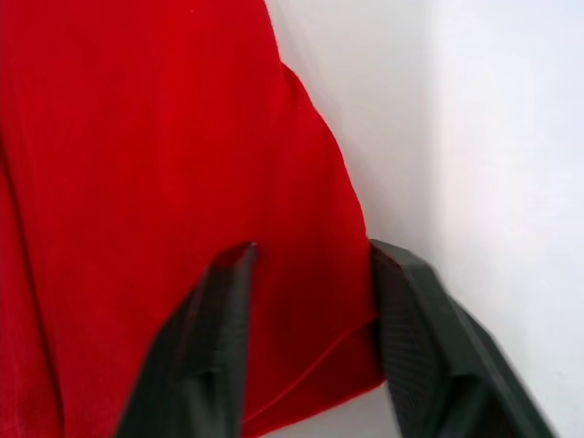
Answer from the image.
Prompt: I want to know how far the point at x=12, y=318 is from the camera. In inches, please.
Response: 4.2

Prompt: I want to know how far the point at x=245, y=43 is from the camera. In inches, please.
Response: 4.1

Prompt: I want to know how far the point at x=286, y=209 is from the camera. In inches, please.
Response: 3.8

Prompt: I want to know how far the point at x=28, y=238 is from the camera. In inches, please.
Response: 4.5

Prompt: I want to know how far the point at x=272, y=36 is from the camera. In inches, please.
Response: 4.2

